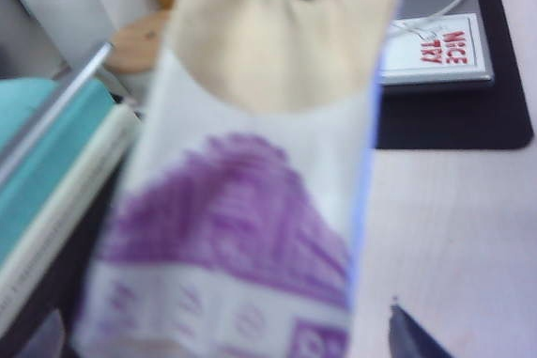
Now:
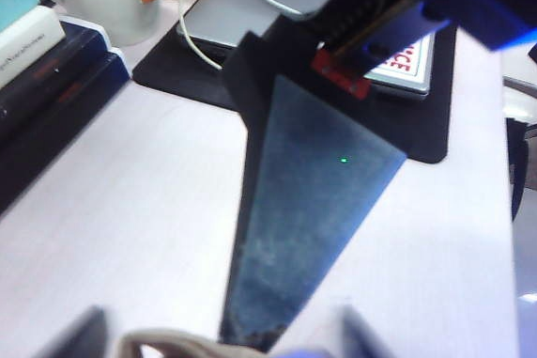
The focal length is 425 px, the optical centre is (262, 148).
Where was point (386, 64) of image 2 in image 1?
[441, 63]
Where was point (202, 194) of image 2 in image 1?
hidden
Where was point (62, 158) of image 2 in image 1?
hidden
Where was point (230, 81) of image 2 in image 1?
moved
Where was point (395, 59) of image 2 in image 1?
[449, 55]
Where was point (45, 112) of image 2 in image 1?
hidden
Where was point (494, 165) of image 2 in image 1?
out of view
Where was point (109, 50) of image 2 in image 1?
hidden
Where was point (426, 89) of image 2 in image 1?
[491, 76]
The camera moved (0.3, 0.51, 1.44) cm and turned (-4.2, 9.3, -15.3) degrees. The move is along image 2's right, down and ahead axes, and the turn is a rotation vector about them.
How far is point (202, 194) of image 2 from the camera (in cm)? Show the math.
Same point in image 1: hidden, so can't triangulate
Depth by eye ≈ 29.3 cm
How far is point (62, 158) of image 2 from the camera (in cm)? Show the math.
Same point in image 1: hidden, so can't triangulate
Depth by eye ≈ 31.0 cm
